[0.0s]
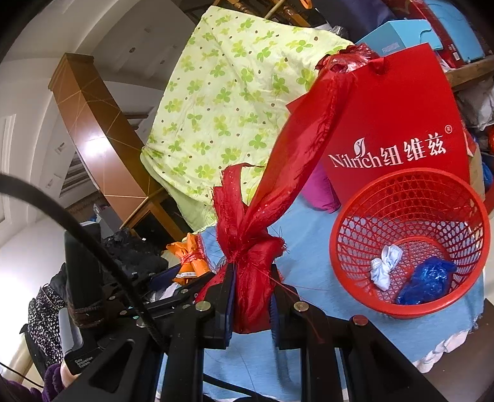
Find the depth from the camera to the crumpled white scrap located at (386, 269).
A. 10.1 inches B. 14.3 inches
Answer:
A
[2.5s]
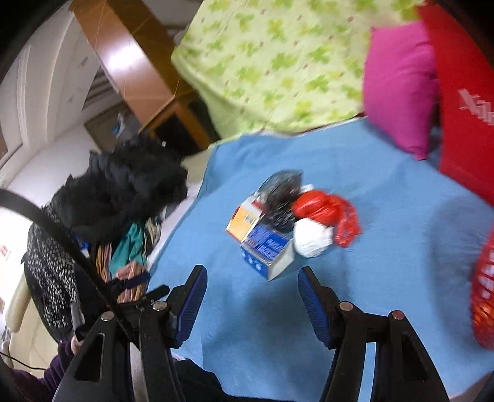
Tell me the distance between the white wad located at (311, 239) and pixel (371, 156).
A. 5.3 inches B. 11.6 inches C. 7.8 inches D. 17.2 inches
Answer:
B
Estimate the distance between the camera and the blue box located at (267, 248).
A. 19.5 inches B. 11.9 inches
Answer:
B
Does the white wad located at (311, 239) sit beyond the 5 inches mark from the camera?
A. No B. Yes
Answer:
B
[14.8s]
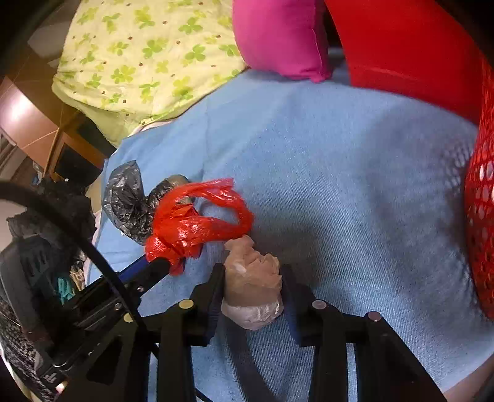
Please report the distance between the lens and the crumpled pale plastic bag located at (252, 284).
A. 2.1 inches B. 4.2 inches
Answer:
B
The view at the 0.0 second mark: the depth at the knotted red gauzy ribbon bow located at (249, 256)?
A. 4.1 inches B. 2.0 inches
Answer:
A
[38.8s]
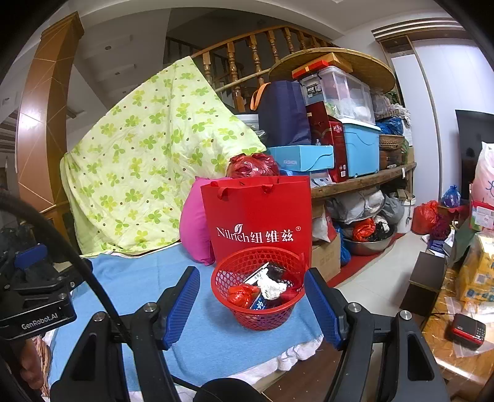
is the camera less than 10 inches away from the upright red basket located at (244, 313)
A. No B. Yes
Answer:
A
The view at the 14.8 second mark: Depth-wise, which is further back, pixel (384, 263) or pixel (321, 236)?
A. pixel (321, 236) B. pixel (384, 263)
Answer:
A
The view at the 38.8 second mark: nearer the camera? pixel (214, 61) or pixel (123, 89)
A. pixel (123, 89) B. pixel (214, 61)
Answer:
A
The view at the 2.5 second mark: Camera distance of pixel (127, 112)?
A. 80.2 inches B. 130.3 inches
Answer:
B
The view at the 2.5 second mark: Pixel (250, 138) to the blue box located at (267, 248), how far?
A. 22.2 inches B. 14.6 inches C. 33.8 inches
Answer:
A
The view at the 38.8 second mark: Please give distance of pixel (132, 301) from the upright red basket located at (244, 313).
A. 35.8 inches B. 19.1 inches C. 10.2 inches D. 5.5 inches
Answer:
B
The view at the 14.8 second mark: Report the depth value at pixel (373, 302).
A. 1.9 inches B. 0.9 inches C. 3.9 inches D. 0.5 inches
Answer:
C
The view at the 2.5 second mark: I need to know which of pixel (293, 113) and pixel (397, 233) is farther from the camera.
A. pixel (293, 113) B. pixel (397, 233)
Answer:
A
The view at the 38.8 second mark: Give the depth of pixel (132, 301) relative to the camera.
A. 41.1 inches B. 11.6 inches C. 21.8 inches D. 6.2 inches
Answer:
C
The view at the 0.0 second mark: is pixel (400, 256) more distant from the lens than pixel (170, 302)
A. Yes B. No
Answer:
A
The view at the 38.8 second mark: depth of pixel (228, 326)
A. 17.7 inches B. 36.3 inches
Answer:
A
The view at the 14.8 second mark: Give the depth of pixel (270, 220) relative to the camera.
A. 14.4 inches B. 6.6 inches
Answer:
B
